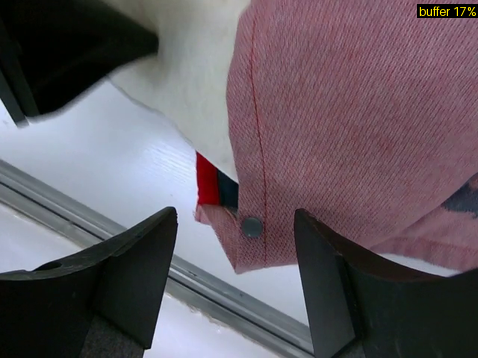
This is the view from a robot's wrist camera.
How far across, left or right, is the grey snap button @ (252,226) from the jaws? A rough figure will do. The lateral move that lines the hand up with the grey snap button @ (252,226) is 12 millimetres right.
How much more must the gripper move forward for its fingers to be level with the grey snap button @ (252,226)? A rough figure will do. The approach-axis offset between the TCP and the grey snap button @ (252,226) is 5 millimetres.
